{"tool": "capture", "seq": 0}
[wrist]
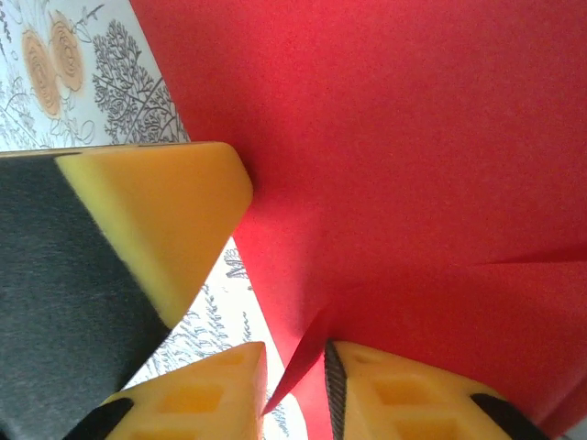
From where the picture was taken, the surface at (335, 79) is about 3 inches away.
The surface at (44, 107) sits 7 inches from the camera.
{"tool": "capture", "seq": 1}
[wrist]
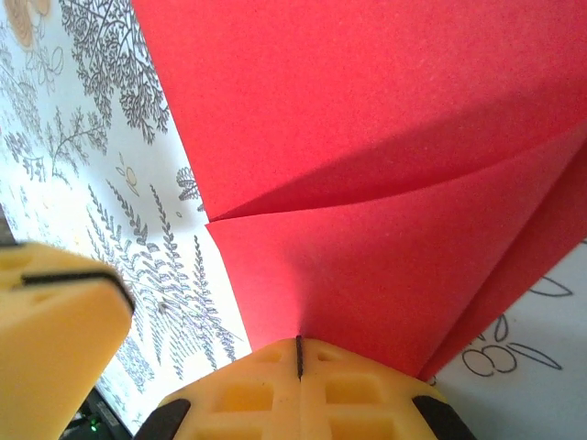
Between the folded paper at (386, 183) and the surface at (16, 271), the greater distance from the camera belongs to the surface at (16, 271).
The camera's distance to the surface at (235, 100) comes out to 3 inches.
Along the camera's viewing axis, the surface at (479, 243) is 2 inches out.
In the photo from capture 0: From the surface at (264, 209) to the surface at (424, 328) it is 2 inches.
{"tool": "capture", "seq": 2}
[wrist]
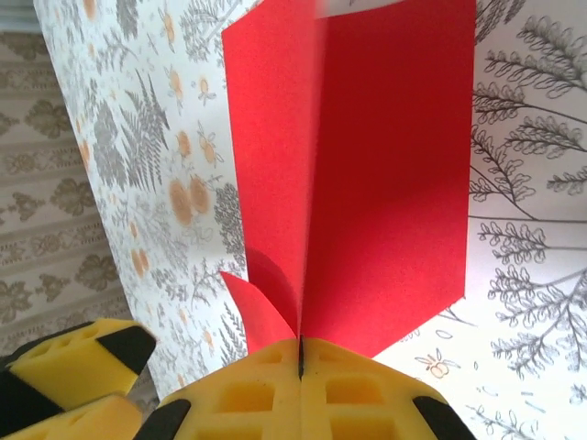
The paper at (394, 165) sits 5 inches from the camera.
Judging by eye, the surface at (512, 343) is 5 inches from the camera.
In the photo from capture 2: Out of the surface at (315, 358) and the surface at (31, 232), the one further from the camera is the surface at (31, 232).
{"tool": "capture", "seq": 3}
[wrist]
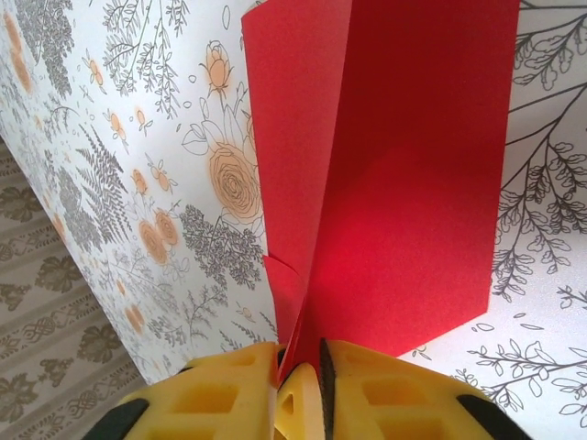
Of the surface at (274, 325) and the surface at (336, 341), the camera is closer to the surface at (336, 341).
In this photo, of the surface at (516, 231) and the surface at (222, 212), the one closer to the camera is the surface at (516, 231).
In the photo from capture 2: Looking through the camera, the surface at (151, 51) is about 11 inches away.
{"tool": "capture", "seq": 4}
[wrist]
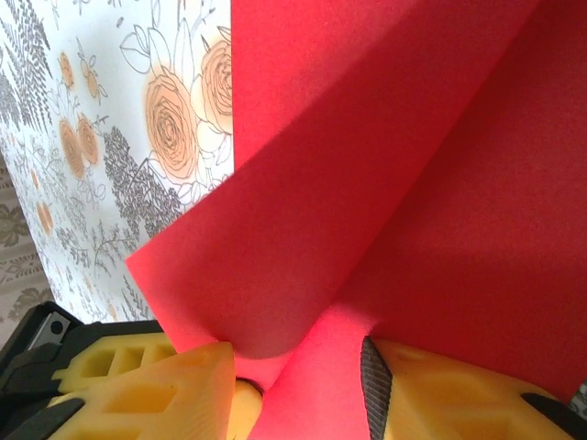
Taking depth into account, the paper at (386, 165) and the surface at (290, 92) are 1 inch apart.
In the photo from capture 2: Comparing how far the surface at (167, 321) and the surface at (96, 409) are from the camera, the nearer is the surface at (96, 409).
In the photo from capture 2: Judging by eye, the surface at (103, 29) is 13 inches from the camera.
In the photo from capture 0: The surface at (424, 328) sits 3 inches from the camera.
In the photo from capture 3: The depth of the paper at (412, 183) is 4 inches.
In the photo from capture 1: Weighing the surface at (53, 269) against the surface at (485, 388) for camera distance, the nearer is the surface at (485, 388).
